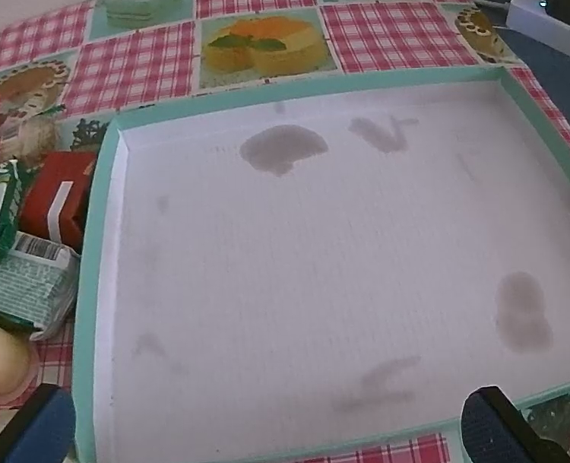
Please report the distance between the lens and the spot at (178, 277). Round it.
0.25 m, roughly.

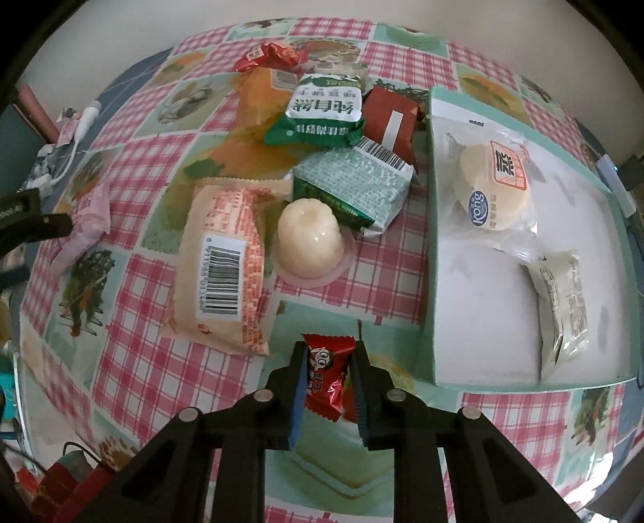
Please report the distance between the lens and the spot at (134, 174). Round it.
0.17 m, roughly.

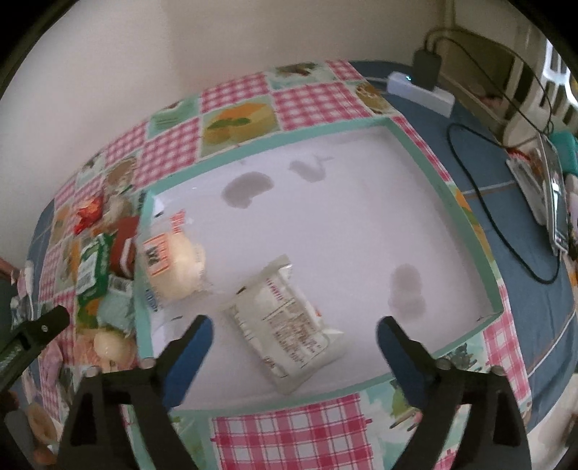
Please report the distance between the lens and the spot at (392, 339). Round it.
0.08 m, roughly.

